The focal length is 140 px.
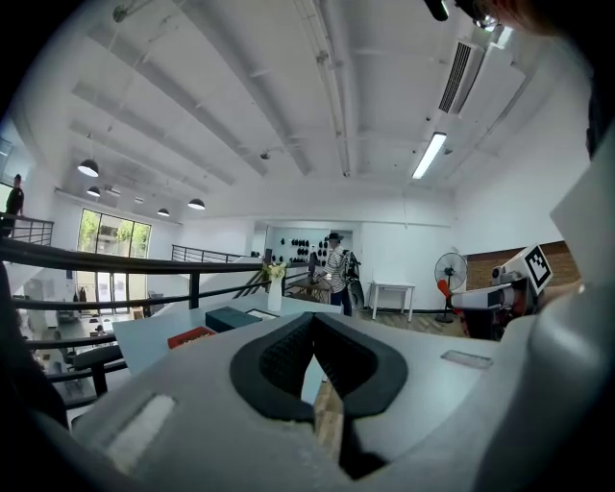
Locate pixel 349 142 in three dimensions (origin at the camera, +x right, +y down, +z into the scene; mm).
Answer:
(804, -2005, 2528)

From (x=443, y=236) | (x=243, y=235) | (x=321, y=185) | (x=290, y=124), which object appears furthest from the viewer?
(x=243, y=235)

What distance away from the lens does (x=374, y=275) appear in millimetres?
3265

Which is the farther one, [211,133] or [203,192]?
[203,192]

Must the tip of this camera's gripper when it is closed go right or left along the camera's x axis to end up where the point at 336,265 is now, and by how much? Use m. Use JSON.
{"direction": "right", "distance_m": 0.404}

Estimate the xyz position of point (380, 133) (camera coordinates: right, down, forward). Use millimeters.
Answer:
(1367, -2115, 2249)

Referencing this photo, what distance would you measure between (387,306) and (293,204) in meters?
3.69

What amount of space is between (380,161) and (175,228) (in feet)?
29.96

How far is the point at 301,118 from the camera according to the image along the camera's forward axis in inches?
91.24

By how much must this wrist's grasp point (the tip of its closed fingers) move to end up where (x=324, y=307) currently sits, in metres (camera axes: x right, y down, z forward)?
(0.113, 0.474, 0.990)

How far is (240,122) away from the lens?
96.75 inches

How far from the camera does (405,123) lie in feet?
6.03

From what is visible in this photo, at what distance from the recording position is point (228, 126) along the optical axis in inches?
100.06

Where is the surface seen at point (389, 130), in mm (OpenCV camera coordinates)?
(1502, -2101, 2106)

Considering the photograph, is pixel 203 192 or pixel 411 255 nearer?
pixel 411 255

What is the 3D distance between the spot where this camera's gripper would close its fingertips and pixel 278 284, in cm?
91.1

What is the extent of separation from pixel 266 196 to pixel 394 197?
3787mm

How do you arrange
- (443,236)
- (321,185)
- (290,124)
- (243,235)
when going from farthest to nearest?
1. (243,235)
2. (321,185)
3. (443,236)
4. (290,124)

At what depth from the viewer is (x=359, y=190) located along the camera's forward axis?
3.67 m

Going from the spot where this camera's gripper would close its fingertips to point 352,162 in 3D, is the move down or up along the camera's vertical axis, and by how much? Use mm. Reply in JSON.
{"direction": "up", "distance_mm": 1952}

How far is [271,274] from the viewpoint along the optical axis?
95.3 cm

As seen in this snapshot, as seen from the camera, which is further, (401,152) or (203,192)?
(203,192)

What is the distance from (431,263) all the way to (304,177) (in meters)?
4.23

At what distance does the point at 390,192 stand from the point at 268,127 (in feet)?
10.83

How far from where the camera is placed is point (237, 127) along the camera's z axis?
8.521 ft

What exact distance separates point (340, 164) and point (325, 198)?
3.268 ft

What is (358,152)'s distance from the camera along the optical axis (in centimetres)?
292.5
